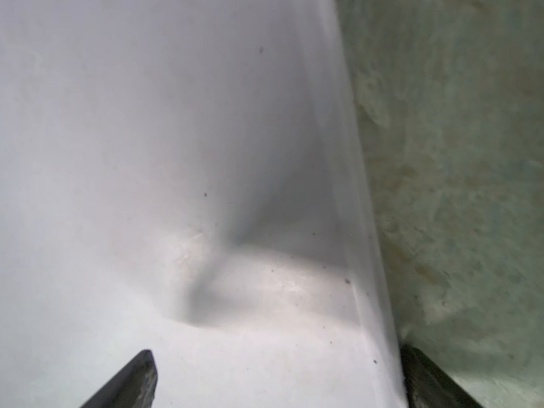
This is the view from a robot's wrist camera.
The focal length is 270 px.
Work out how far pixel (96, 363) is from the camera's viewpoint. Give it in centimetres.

12.5 centimetres.

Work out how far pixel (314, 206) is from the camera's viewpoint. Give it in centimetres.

8.1 centimetres.

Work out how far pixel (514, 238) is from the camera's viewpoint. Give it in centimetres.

7.2 centimetres.

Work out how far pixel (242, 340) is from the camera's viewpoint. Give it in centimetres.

10.4 centimetres.

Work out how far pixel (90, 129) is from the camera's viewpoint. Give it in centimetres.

8.6 centimetres.

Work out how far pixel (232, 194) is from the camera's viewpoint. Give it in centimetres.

8.5 centimetres.

